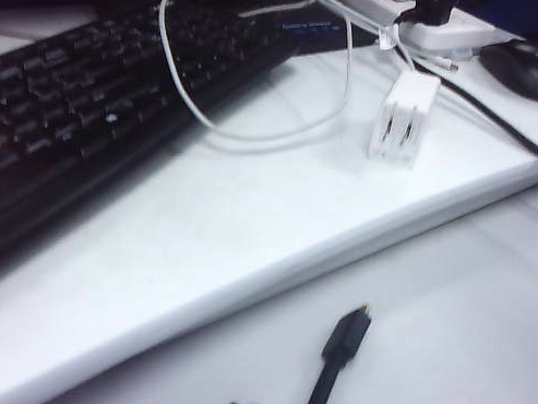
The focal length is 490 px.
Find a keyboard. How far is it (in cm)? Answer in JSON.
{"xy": [44, 122], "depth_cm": 27.4}
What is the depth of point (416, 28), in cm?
51.2
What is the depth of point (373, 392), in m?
0.252
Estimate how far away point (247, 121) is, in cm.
35.2
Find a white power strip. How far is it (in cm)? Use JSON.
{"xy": [465, 33], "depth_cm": 51.2}
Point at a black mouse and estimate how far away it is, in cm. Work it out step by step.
Position in the image: (528, 68)
Opposite edges: (514, 91), (534, 43)
Apparent size = sqrt((534 - 514)^2 + (91 - 43)^2) = 52 px
True size ≈ 4.7 cm
Distance from the camera = focal length * true size / apparent size = 490 * 4.7 / 52 = 44.3 cm
